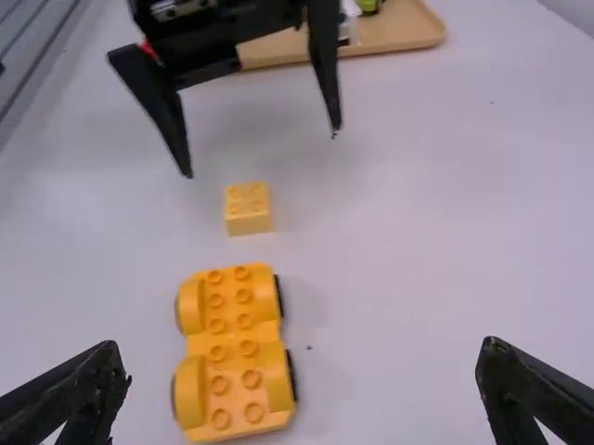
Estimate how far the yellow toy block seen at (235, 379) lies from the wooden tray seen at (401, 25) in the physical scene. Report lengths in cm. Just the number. 47.0
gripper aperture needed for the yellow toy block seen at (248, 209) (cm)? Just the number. 3.1
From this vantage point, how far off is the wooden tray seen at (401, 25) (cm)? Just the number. 46.6
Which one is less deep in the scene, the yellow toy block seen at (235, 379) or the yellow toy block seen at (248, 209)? yellow toy block seen at (235, 379)
